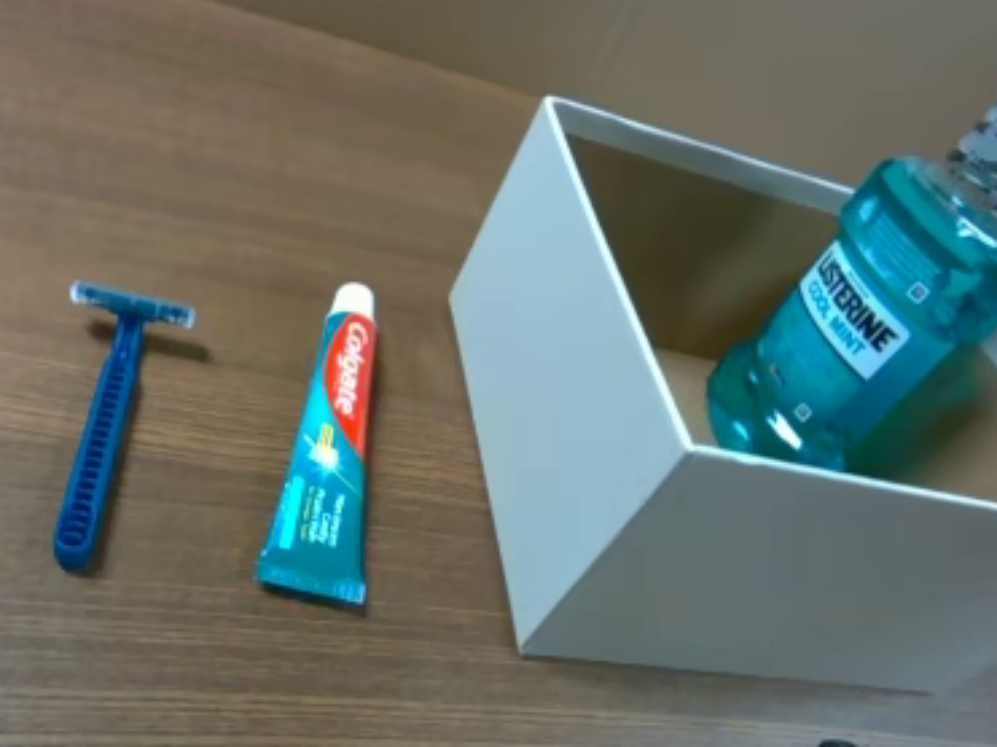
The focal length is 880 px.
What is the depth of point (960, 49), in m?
0.608
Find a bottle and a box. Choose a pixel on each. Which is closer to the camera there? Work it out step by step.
Bottle: pixel (920, 275), depth ≈ 30.7 cm
Box: pixel (700, 557), depth ≈ 24.9 cm
Compare the depths: 24.9 < 30.7
Answer: box
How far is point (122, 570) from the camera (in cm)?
26.0
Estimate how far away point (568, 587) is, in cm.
25.9
